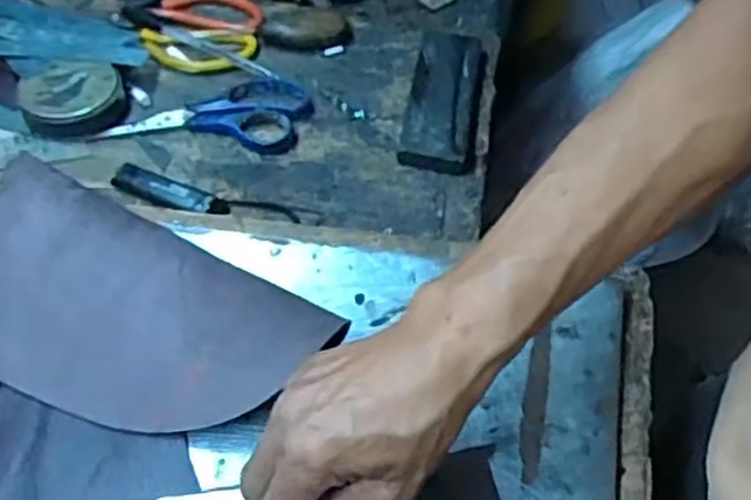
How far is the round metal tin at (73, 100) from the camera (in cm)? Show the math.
Endpoints: (17, 100), (130, 100)
Actual size ≈ 8.8 cm
Size in pixels = 130 − 17 = 113 px
Focal length ≈ 790 px
Depth = focal length × actual size / size in pixels = 790 × 8.8 / 113 = 61.5 cm
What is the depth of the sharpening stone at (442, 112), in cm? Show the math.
Endpoints: (458, 34), (434, 172)
Actual size ≈ 11.3 cm
Size in pixels = √((458 − 434)² + (172 − 34)²) = 140 px
Depth = focal length × actual size / size in pixels = 790 × 11.3 / 140 = 63.8 cm
